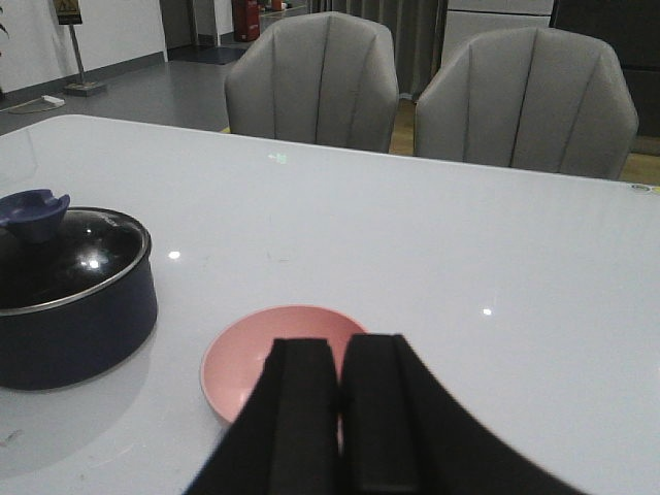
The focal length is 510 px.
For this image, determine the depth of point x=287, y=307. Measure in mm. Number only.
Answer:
437
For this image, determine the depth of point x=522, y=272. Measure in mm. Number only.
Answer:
590
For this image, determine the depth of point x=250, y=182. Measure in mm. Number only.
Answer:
810
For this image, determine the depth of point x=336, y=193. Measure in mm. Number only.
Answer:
779
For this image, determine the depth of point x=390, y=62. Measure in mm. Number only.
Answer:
1287
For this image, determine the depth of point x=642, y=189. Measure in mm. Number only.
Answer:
798
